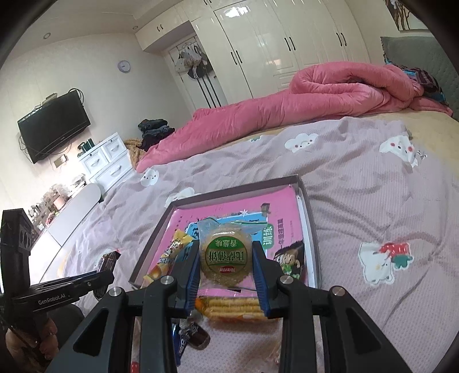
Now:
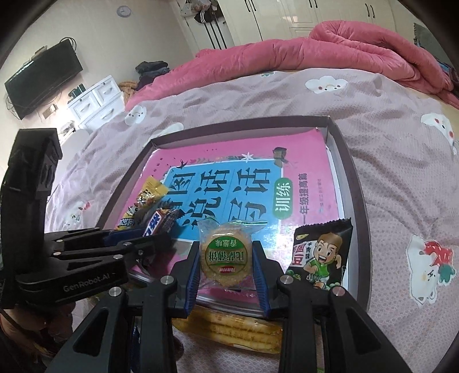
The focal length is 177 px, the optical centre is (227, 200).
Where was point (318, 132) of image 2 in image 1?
[290, 188]
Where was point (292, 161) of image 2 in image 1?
[273, 211]
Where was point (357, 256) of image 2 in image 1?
[314, 261]
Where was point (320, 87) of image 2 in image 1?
[296, 146]
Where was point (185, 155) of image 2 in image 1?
[200, 214]
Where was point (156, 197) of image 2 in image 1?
[184, 243]
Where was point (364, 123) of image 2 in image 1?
[326, 171]
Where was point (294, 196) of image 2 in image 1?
[275, 234]
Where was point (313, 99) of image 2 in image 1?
[289, 159]
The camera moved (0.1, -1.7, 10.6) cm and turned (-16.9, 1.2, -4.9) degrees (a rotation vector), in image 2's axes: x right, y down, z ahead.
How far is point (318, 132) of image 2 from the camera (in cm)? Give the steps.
In image 1: (290, 188)
Lens distortion: too large to triangulate
Depth by eye ≈ 19.8 cm
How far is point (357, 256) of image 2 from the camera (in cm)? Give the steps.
In image 1: (314, 261)
Lens distortion: too large to triangulate
Depth by eye ≈ 10.3 cm
